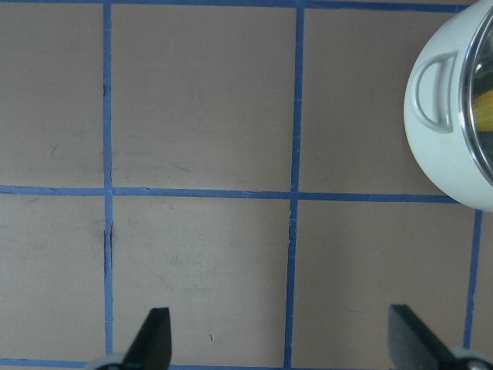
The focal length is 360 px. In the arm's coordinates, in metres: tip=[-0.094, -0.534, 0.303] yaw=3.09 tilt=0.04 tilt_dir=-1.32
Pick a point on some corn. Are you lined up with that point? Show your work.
Corn: pixel (481, 116)
Where the gripper would land: (260, 213)
Gap right in the image ≈ 0.231 m
Gap up in the image ≈ 0.114 m
Image right, in the arm's axes = (cos(yaw), sin(yaw)) = (cos(3.09), sin(3.09)) = (-0.999, 0.052)
Image up, in the arm's axes = (-sin(yaw), cos(yaw)) = (-0.052, -0.999)
Move = gap right × image right + gap up × image up = 0.231 × (-0.999, 0.052) + 0.114 × (-0.052, -0.999) = (-0.237, -0.102) m
Goal = tip + move = (-0.094, -0.534) + (-0.237, -0.102) = (-0.331, -0.636) m
Length of the move = √((-0.237)² + (-0.102)²) = 0.258 m
Lined up (within 0.02 m)? 0.258 ≥ 0.02, so no
